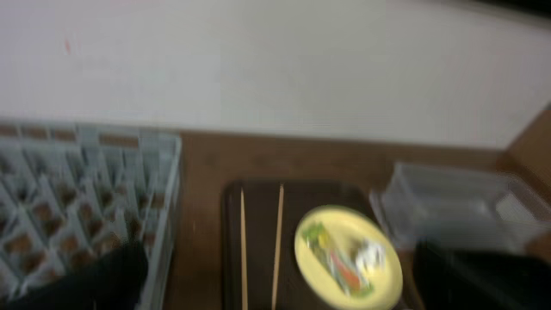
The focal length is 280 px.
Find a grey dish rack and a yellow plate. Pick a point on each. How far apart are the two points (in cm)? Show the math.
Grey dish rack: at (100, 167), depth ≈ 47.1 cm
Yellow plate: at (347, 224), depth ≈ 53.1 cm
Gap across the image ≈ 44.7 cm
Depth gap = 53.1 − 47.1 = 6.0 cm
Total distance = √(gap across the image² + depth gap²) = √(44.7² + 6.0²) = 45.1 cm
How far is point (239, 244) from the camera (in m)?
0.456
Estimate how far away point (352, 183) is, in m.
0.632
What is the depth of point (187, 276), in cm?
40.1
